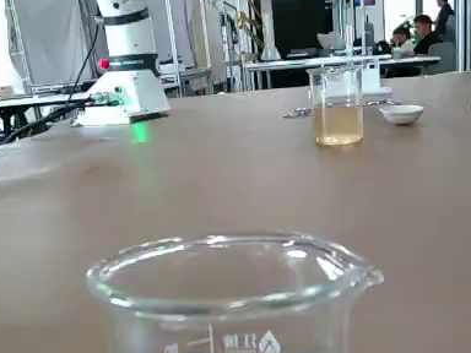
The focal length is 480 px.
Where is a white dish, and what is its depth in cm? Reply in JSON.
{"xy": [396, 113], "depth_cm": 73.3}
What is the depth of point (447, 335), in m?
0.208
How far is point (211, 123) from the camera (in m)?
0.992
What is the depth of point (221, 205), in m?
0.426
